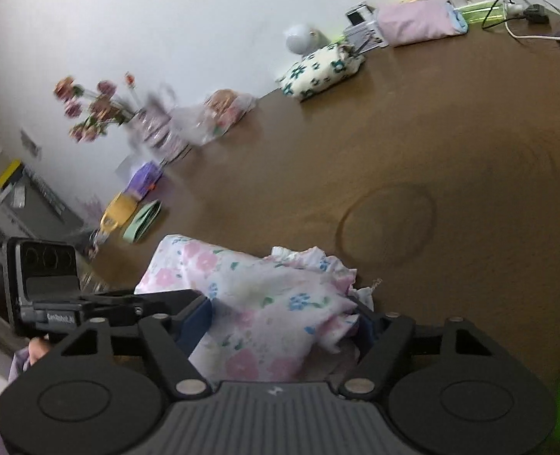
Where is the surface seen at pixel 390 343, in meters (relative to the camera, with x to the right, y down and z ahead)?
(0.032, 0.033, 0.073)

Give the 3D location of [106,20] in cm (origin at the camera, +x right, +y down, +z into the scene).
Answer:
(-64.2, -77.7, 70.8)

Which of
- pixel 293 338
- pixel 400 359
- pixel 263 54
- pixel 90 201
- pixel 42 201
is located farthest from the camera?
pixel 42 201

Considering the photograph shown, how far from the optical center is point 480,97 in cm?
20.4

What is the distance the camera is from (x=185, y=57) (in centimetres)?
78.4

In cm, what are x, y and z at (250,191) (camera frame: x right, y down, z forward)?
(-3.8, -4.6, 36.4)

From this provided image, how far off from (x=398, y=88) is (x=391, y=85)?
2.3 cm

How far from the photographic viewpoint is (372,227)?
193 millimetres

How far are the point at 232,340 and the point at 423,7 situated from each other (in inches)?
21.93

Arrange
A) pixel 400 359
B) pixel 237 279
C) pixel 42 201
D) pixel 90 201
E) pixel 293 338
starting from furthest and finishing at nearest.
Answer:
1. pixel 42 201
2. pixel 90 201
3. pixel 237 279
4. pixel 293 338
5. pixel 400 359

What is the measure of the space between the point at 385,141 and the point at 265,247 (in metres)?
0.152

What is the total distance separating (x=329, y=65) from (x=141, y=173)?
775mm

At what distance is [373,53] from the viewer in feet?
1.577

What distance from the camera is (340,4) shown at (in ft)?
1.664

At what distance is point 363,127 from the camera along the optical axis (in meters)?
0.297

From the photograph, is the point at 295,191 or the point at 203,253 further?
the point at 295,191

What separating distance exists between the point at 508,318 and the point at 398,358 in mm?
80

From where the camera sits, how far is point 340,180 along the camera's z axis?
257 mm

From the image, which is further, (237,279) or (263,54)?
(263,54)

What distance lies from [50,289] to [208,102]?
2.191 ft

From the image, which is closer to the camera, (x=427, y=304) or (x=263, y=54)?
(x=427, y=304)

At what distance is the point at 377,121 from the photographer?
0.287m

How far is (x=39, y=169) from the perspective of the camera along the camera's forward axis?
2.378 m
